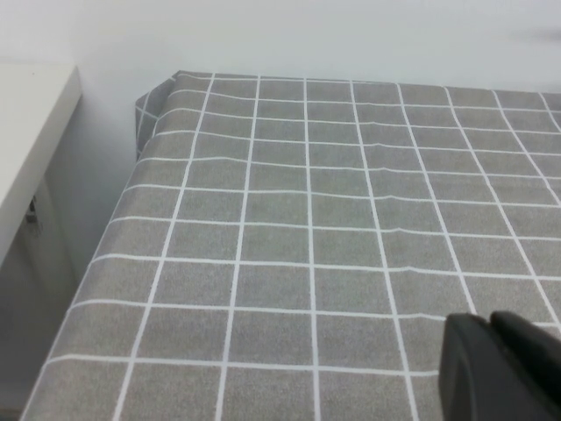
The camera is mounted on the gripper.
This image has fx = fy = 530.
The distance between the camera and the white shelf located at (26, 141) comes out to 43 cm.
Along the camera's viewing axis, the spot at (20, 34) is 51 cm out.
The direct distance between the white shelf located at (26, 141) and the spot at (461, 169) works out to 36 cm.
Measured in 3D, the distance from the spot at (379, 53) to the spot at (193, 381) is 39 cm.
